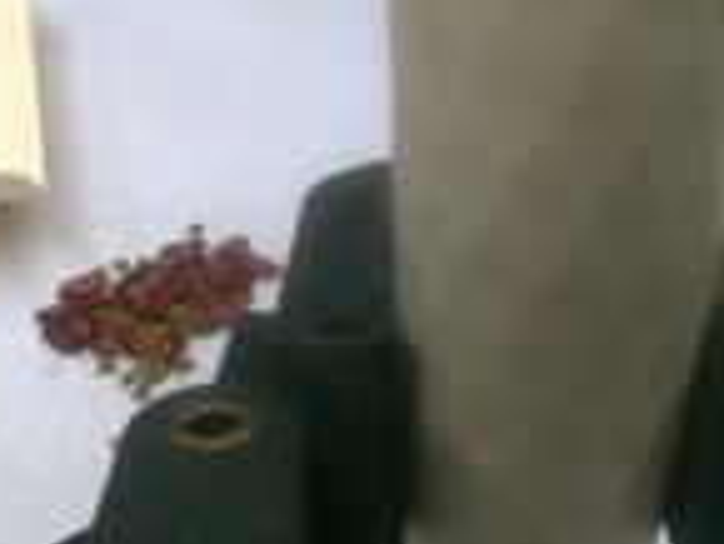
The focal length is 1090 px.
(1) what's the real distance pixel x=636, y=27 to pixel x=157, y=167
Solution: 36.1 centimetres
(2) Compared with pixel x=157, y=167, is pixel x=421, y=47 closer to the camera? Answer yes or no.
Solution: yes
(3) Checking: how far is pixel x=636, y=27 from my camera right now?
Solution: 6.1 centimetres
